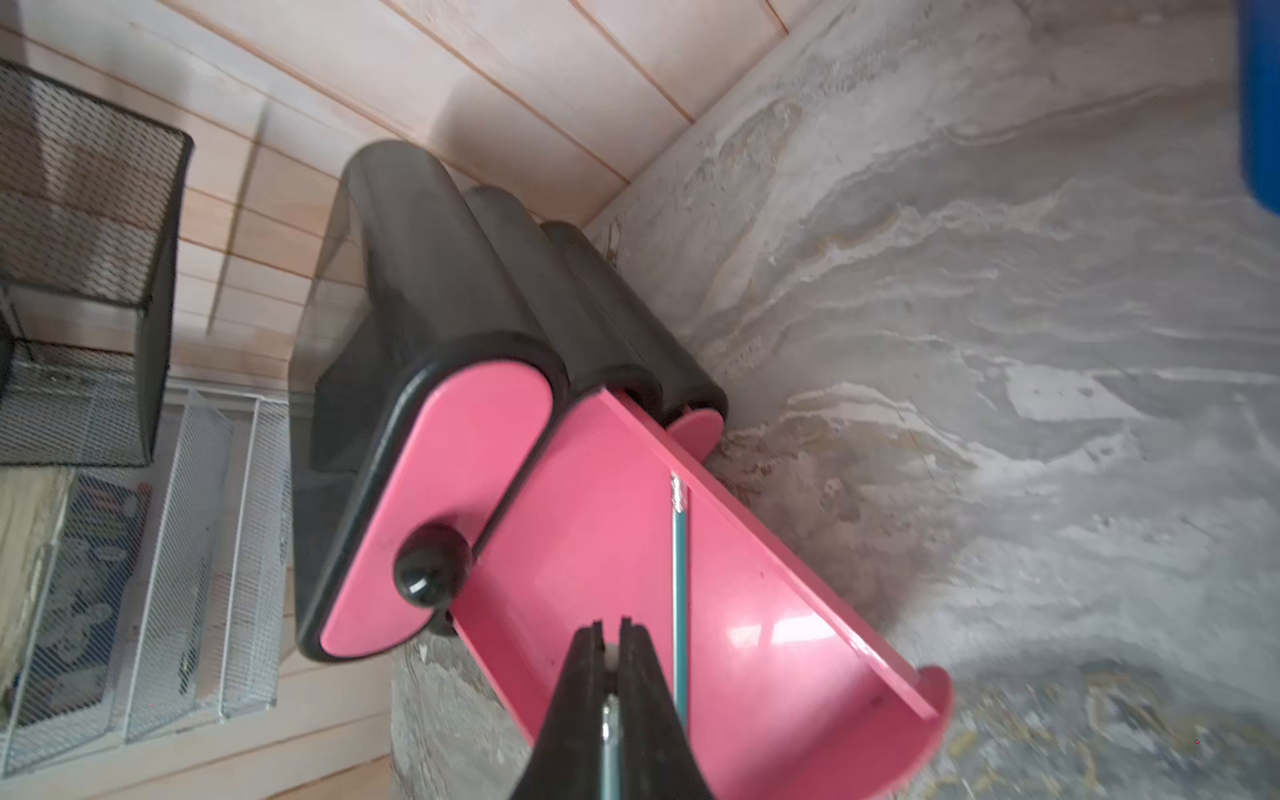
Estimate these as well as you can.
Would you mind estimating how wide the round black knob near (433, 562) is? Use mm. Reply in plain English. A gripper closing on the round black knob near (433, 562) needs an opening of about 28mm.
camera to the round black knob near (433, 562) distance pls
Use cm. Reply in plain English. From the lens, the round black knob near (433, 562) is about 18.0cm away.
